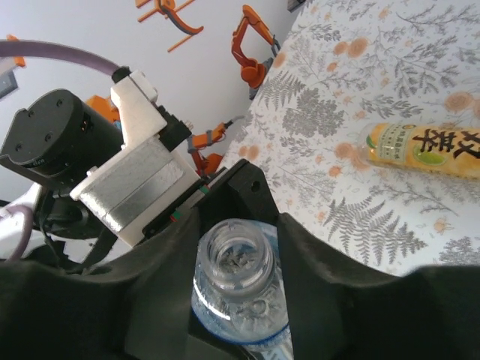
Camera-to-yellow-labelled bottle at x=431, y=150 range? Answer in a sentence.
Answer:
In this image, the depth of the yellow-labelled bottle at x=431, y=150 is roughly 34.8cm.
Is the yellow-labelled bottle at x=431, y=150 leftwards compared to the claw? Yes or no?
Answer:
no
